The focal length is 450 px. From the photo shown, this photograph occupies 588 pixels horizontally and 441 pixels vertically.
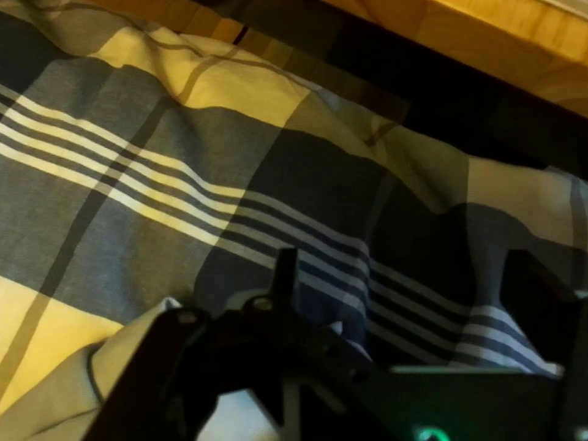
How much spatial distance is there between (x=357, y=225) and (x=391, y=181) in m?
0.043

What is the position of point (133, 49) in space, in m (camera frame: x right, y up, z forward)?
(-0.116, 0.124, 0.332)

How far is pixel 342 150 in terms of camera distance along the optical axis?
286 millimetres

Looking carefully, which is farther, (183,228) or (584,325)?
(183,228)

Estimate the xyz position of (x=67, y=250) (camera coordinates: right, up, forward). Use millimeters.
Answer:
(-121, -16, 246)

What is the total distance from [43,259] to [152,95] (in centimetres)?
11.9

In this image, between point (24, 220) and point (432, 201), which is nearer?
point (24, 220)

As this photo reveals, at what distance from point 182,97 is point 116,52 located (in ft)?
0.203

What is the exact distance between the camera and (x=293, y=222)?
249 mm

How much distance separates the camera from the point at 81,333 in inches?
9.19

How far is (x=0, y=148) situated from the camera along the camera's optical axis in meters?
0.266

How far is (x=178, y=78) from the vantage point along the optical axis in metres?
0.327

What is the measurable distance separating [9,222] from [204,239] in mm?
107

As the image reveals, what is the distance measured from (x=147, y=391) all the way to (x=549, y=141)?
261mm

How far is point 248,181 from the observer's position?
26.1cm

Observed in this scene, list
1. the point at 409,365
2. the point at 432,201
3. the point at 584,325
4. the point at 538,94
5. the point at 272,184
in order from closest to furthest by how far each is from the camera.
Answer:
the point at 584,325, the point at 538,94, the point at 409,365, the point at 272,184, the point at 432,201

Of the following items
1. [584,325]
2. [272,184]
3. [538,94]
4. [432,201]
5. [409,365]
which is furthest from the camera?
[432,201]

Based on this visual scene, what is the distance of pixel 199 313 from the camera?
0.380 feet

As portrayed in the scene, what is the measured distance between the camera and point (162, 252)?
0.246 m

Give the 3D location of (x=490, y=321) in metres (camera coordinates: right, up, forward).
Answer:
(0.100, -0.052, 0.225)

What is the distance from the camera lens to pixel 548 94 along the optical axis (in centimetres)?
21.5

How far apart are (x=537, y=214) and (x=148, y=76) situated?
0.264 m

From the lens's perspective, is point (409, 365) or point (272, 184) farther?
point (272, 184)
